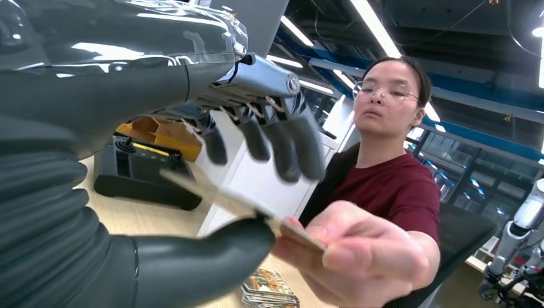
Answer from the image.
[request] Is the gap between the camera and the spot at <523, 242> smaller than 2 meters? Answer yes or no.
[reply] yes
